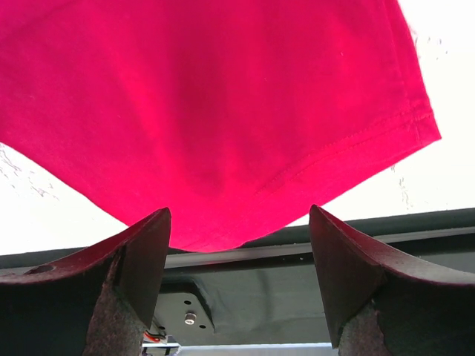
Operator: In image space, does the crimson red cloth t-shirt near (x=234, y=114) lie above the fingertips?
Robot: Yep.
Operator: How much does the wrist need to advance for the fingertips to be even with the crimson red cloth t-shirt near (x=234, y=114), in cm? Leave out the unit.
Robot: 4
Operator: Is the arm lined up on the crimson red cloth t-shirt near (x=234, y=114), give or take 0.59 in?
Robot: Nope.
